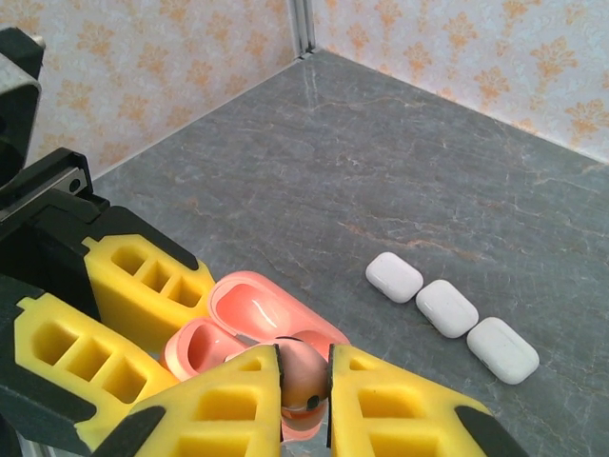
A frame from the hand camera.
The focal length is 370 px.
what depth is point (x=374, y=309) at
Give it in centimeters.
40.6cm.
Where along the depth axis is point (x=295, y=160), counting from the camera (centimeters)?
57.6cm.
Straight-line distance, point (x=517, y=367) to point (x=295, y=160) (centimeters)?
39.3cm.
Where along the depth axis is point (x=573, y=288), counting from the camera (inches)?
15.5in.
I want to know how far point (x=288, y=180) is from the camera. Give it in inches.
21.7in.
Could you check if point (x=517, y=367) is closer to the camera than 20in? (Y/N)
Y.
